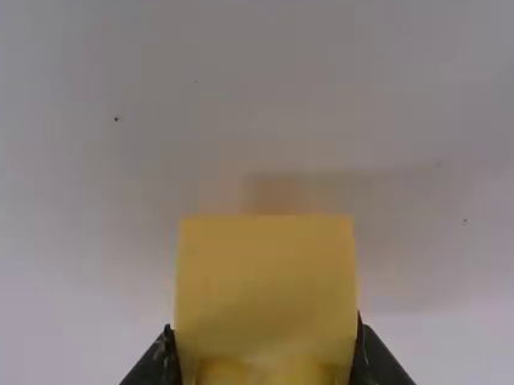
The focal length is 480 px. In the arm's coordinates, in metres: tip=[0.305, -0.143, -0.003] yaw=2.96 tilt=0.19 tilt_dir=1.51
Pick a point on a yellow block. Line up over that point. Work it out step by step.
Yellow block: pixel (266, 289)
Spot straight below the gripper: (251, 356)
Error right in the image ≈ 0.004 m
Error up in the image ≈ 0.019 m
Image right, in the arm's axes = (cos(yaw), sin(yaw)) = (cos(2.96), sin(2.96)) = (-0.984, 0.181)
Image up, in the arm's axes = (-sin(yaw), cos(yaw)) = (-0.181, -0.984)
Move = error right × image right + error up × image up = 0.004 × (-0.984, 0.181) + 0.019 × (-0.181, -0.984) = (-0.007, -0.018) m
Target = tip + move = (0.305, -0.143) + (-0.007, -0.018) = (0.298, -0.161) m
Distance to move = √((-0.007)² + (-0.018)²) = 0.019 m
Lined up before the move (within 0.02 m)? 0.019 < 0.02, so yes
